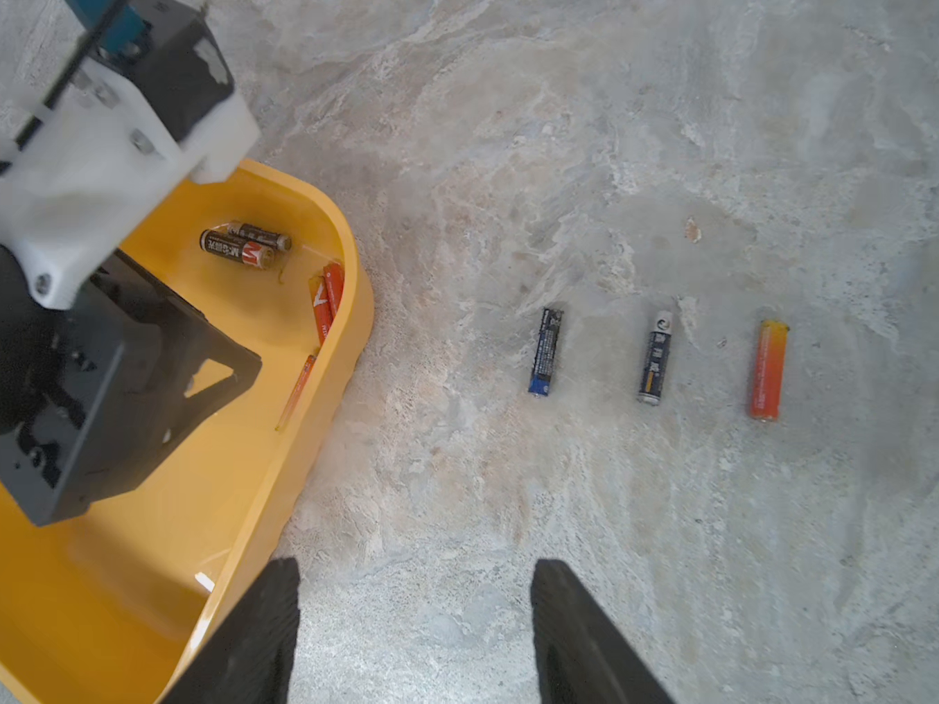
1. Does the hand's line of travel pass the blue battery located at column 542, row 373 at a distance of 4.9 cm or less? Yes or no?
No.
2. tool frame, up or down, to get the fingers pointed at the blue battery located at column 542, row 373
Down.
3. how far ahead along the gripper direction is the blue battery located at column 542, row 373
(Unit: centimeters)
Roughly 13.7 cm.
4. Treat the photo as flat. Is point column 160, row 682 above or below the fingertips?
Below.
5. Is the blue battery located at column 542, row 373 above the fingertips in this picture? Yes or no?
Yes.
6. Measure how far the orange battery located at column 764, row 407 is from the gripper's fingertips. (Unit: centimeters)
Roughly 19.5 cm.
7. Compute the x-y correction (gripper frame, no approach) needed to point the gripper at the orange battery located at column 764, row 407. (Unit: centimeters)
Right: 15.6 cm; down: 4.2 cm.
